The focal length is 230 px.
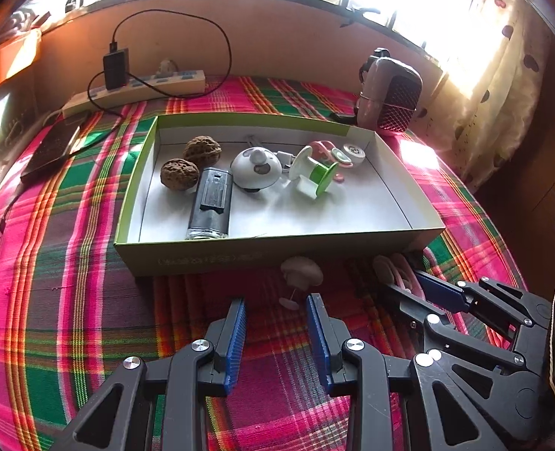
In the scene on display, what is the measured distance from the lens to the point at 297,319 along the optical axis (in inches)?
5.08

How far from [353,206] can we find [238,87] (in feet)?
1.04

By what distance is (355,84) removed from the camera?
0.49m

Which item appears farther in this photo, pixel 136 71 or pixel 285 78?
pixel 285 78

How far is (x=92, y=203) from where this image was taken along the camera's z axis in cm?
14.8

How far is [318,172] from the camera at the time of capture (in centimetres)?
18.4

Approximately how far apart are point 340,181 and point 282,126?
0.08 m

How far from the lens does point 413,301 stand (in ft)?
0.39

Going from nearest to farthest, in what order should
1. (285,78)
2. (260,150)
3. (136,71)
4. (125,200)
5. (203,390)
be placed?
(203,390) < (125,200) < (260,150) < (136,71) < (285,78)

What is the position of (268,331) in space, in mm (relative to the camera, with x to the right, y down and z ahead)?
(-5, 60, 121)

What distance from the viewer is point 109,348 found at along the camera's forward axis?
0.300 feet

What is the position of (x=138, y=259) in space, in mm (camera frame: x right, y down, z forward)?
(-75, 18, 108)

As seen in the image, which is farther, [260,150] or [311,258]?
[260,150]

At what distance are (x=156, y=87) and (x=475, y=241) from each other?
513 millimetres

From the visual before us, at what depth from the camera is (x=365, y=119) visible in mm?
310

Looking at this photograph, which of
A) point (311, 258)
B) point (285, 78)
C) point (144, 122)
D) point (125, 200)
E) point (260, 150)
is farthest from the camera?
point (285, 78)

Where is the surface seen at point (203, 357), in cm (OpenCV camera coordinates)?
(-2.6, 4.5, 6.8)

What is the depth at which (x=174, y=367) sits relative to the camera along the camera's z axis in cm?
6.0

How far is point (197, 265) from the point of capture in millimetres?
125

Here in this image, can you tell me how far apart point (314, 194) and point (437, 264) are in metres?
0.14

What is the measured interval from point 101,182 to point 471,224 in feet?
1.48

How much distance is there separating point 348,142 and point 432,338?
0.738 ft

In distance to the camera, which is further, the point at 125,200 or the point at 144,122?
the point at 144,122
